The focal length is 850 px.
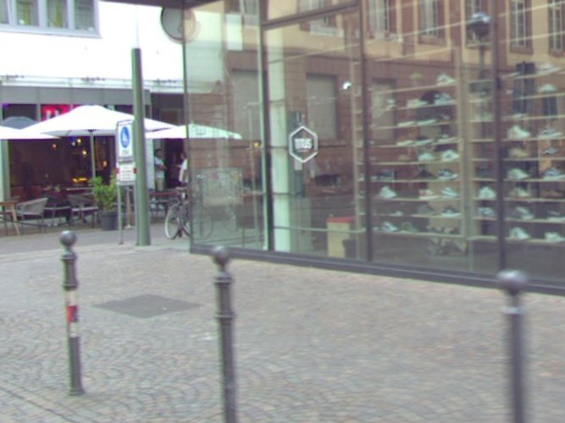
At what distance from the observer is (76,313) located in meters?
9.15

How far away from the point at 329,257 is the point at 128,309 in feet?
8.99

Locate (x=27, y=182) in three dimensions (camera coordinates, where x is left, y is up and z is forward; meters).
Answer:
(7.40, 0.91, 27.31)

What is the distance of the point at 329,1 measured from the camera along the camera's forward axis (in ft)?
35.8

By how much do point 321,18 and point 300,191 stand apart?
2321 millimetres

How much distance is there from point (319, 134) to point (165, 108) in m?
15.1

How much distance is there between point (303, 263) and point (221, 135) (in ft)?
53.9

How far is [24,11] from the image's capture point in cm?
2355

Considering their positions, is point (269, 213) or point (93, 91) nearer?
point (269, 213)

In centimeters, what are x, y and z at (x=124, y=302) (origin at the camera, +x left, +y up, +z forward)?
(159, -91, 941)

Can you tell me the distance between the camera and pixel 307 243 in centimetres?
1215

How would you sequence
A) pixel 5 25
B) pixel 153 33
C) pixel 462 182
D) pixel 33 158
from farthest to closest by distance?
pixel 33 158 > pixel 153 33 > pixel 5 25 > pixel 462 182

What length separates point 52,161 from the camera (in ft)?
90.4

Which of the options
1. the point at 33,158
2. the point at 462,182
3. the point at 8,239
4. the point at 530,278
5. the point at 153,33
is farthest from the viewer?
the point at 33,158

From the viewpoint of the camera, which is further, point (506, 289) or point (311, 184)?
point (311, 184)

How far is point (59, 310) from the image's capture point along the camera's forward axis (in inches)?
371

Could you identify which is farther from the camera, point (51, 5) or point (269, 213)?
point (51, 5)

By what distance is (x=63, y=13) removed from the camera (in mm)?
24433

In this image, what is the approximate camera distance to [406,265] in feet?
31.7

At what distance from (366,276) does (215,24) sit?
17.9 meters

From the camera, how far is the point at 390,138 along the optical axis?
9500 millimetres

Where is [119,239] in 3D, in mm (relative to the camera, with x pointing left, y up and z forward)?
(3224, -542, 18384)

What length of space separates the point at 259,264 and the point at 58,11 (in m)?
14.8
